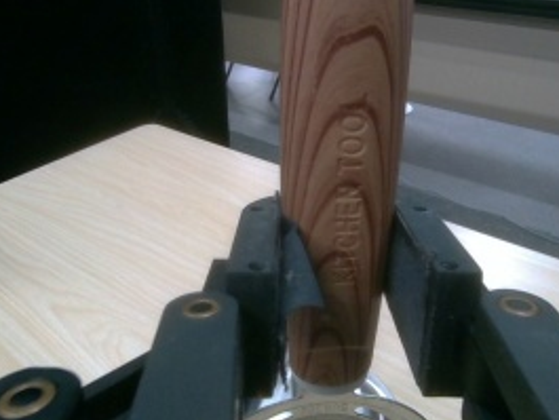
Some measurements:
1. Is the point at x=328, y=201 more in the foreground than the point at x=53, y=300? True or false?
true
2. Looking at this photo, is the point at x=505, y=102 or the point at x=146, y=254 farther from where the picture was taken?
the point at x=505, y=102
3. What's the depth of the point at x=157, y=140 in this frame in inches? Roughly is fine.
29 inches
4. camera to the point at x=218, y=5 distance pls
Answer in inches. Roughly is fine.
51 inches
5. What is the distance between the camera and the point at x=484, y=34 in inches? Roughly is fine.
47 inches
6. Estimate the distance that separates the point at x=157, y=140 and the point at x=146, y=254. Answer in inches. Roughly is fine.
11 inches
